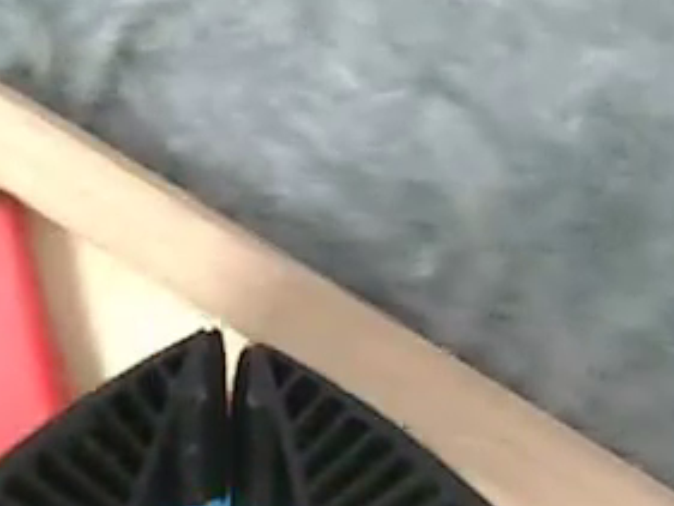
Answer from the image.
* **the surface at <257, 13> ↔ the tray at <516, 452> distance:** 0.065 meters
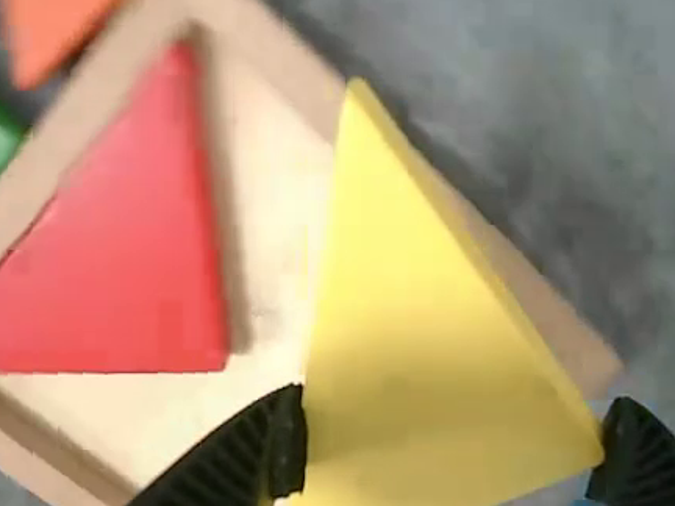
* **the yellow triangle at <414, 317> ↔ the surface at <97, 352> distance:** 0.081 meters
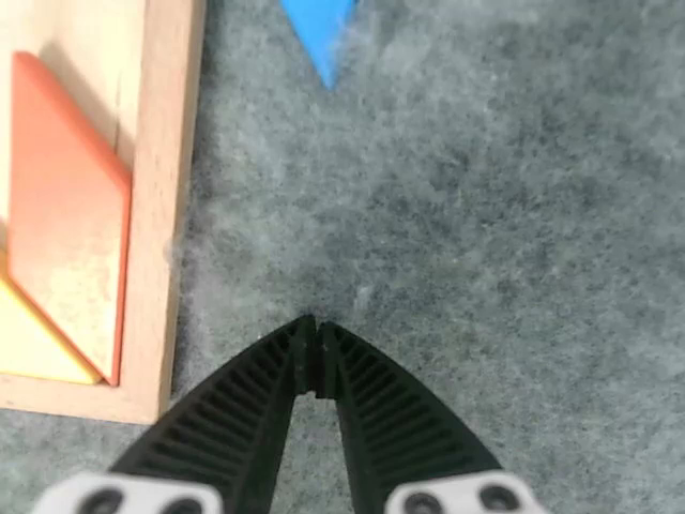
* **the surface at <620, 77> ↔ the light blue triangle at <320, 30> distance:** 0.070 meters
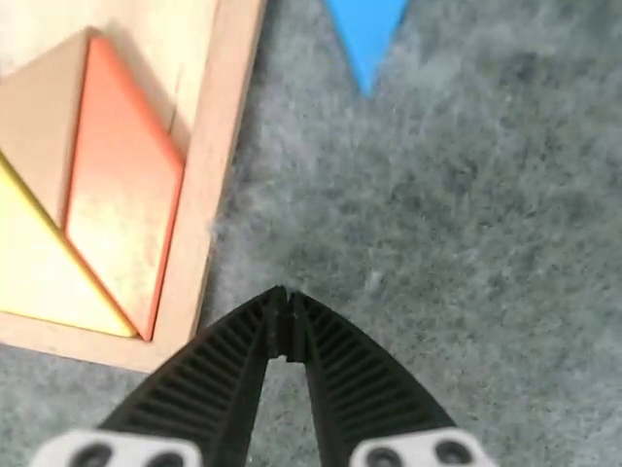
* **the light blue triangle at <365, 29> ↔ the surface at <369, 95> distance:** 0.016 meters
